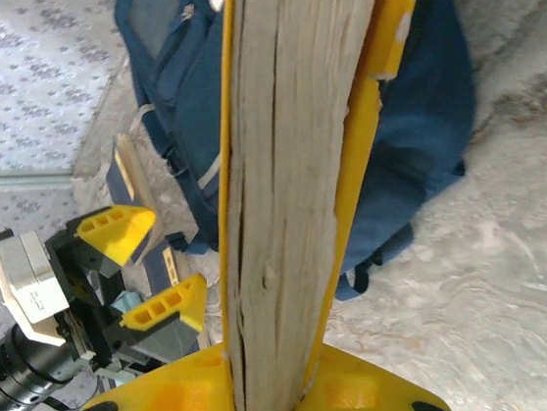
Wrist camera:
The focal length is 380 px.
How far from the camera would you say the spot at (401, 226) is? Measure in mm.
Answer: 242 millimetres.
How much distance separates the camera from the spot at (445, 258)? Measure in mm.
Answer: 266 millimetres.
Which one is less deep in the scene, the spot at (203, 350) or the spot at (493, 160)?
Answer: The spot at (203, 350).
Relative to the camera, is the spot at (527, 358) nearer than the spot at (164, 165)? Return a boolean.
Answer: True
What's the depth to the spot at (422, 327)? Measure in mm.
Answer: 281 millimetres.
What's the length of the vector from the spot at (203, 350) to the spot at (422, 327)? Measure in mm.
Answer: 241 millimetres.
